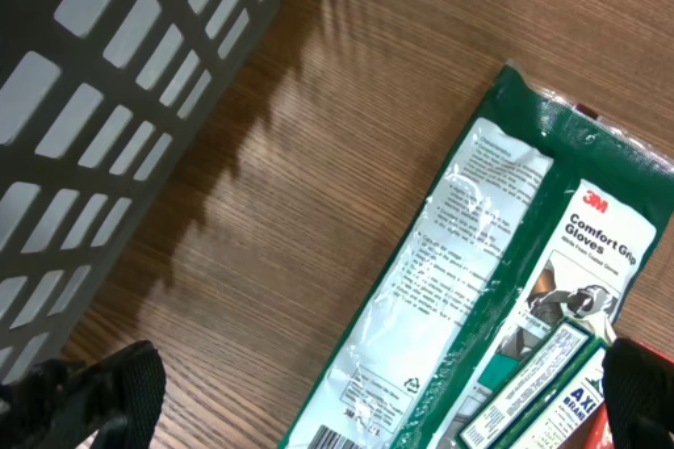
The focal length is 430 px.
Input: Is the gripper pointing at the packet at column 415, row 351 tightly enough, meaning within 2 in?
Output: no
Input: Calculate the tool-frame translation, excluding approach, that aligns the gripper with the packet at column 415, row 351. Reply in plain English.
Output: Aligning the claw with the packet at column 415, row 351 in the end effector's frame takes 1.6 cm right and 9.6 cm down.
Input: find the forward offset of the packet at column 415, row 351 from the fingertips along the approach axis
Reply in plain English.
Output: The approach-axis offset between the TCP and the packet at column 415, row 351 is 10.4 cm.
